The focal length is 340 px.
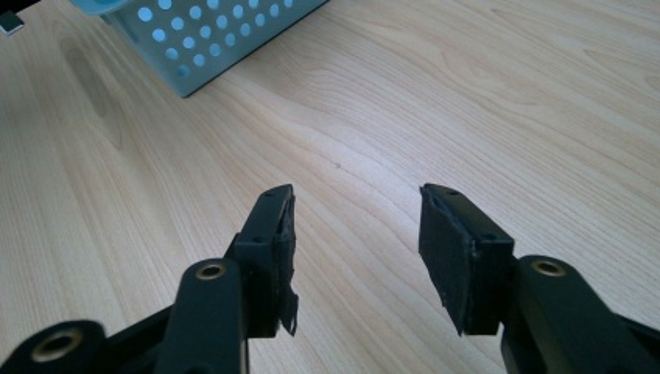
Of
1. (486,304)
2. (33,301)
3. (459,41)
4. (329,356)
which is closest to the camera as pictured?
(486,304)

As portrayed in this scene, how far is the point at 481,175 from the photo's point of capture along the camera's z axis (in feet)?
0.646

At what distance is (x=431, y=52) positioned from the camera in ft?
0.833

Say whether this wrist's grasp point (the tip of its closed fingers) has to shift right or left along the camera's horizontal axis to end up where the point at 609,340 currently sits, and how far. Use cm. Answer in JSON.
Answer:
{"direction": "right", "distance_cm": 3.4}

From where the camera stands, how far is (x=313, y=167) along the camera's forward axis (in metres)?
0.218

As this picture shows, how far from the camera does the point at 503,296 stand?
0.073 metres

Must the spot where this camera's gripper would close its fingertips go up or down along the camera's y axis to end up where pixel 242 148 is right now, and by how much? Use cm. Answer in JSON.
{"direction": "up", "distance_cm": 3.5}

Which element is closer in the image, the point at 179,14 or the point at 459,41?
the point at 179,14

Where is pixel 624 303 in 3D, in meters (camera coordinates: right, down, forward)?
(0.136, 0.053, 0.154)

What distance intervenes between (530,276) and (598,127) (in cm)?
19.0

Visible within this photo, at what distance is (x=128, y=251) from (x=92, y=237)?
0.032 metres

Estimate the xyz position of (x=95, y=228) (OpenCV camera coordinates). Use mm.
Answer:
(-154, 27, 221)

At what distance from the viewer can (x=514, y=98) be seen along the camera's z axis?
0.724ft

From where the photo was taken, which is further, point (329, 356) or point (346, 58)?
point (346, 58)

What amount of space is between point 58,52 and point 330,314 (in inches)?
14.84

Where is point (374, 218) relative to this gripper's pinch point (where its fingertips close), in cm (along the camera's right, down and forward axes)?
(1.7, 0.9, 8.2)

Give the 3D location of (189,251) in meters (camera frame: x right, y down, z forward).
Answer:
(-0.083, 0.038, 0.201)

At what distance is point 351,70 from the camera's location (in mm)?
257

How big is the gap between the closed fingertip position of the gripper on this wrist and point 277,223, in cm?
3.8

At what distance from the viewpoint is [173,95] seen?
27.5 centimetres

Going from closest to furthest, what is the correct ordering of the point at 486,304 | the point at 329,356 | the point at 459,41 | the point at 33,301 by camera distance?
the point at 486,304 < the point at 329,356 < the point at 33,301 < the point at 459,41

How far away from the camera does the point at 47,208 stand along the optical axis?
23.7cm

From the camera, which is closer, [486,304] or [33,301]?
[486,304]

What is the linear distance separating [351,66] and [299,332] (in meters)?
0.192

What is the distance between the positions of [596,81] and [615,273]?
0.129 meters

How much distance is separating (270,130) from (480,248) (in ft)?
0.631

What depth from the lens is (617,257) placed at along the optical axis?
163 millimetres
